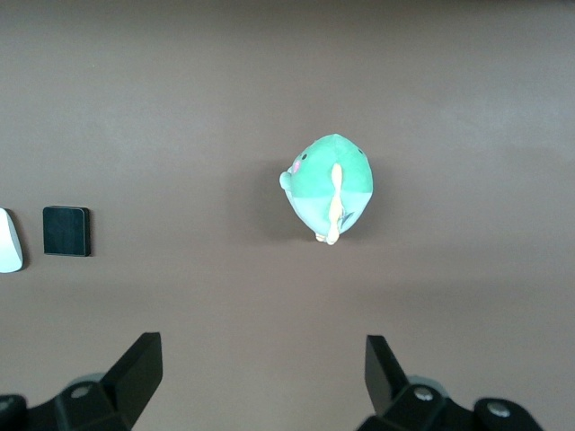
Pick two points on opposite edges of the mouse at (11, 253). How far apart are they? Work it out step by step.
Real size ≈ 9.2 cm
Endpoints: (11, 220), (11, 272)
Size in the image = 272 − 220 = 52 px
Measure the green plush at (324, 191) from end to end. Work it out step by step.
Real size ≈ 11.6 cm
Endpoints: (298, 216), (364, 154)
Size in the image = √((364 − 298)² + (216 − 154)²) = 91 px
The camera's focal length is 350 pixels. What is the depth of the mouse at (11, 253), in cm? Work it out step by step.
Distance = focal length × real size / size in the image = 350 × 9.2 / 52 = 61.9 cm
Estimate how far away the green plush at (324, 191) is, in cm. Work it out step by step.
Distance = focal length × real size / size in the image = 350 × 11.6 / 91 = 44.6 cm
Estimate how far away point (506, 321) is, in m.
0.609
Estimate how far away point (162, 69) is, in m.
0.567
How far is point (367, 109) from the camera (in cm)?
56.9
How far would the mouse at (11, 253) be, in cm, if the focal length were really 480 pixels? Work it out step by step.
Distance = focal length × real size / size in the image = 480 × 9.2 / 52 = 84.9 cm
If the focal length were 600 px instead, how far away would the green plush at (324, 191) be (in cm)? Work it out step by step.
Distance = focal length × real size / size in the image = 600 × 11.6 / 91 = 76.5 cm
